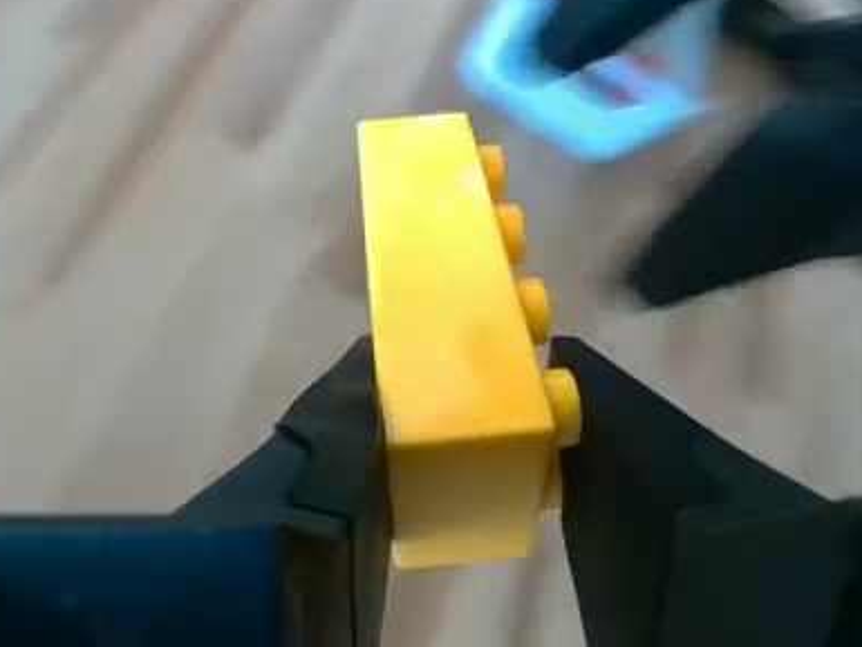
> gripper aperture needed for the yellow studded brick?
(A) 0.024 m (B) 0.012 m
(A)
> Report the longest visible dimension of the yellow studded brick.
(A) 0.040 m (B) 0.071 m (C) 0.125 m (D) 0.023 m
(B)
